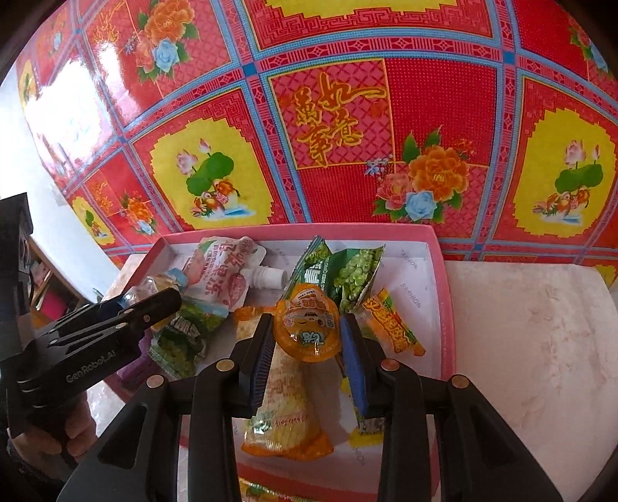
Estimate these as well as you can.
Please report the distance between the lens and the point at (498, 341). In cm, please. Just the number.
11.4
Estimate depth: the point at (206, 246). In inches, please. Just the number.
7.8
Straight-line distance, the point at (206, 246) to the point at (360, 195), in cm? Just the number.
13.6
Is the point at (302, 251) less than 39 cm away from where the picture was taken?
yes
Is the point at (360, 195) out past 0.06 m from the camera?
yes
